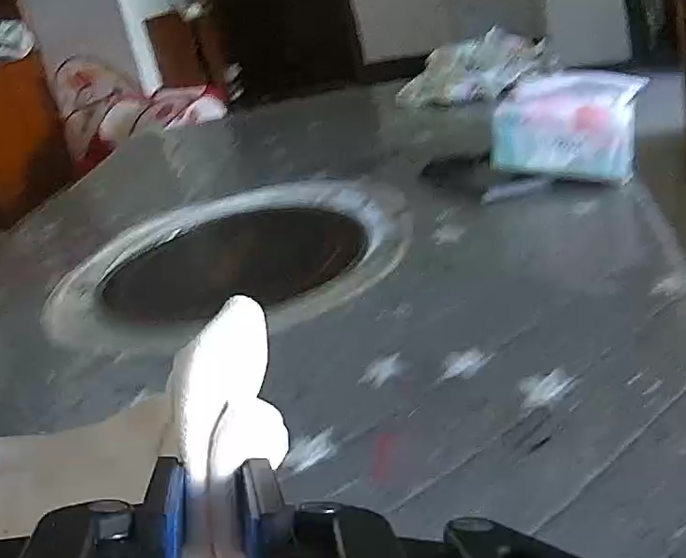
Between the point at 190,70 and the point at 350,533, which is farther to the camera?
the point at 190,70

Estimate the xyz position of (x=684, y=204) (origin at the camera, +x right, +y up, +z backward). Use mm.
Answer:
(1122, 244, -2066)

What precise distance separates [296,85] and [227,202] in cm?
399.9

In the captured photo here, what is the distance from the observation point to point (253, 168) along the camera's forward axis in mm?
810

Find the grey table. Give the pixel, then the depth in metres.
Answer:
[540, 333], 0.390 metres

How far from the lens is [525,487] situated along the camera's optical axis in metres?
0.285

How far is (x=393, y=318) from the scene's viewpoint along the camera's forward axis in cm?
43.4

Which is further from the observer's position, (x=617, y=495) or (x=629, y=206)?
(x=629, y=206)

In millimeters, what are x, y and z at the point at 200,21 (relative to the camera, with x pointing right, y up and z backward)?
(-833, 1601, -4041)

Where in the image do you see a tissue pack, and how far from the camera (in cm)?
[568,135], 55.1 cm

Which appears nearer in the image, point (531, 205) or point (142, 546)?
point (142, 546)

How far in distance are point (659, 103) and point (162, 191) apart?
9.644 ft

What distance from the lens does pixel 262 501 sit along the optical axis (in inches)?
4.21

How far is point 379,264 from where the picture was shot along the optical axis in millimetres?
511

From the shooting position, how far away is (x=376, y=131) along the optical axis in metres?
0.843

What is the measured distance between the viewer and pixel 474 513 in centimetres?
27.8

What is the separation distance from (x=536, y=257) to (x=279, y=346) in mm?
187

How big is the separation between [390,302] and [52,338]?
0.857 feet

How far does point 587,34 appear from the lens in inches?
145.20
